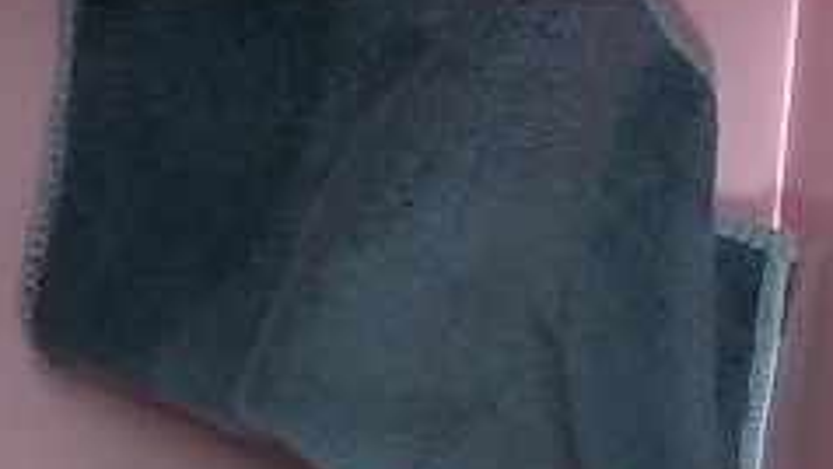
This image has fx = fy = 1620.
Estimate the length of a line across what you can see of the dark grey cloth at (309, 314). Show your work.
Actual size ≈ 16.3 cm
Opposite edges: (24, 279), (768, 372)
Size in pixels = √((768 − 24)² + (372 − 279)²) = 750 px
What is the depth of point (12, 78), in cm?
34.9
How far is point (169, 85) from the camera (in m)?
0.35
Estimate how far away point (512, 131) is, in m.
0.32
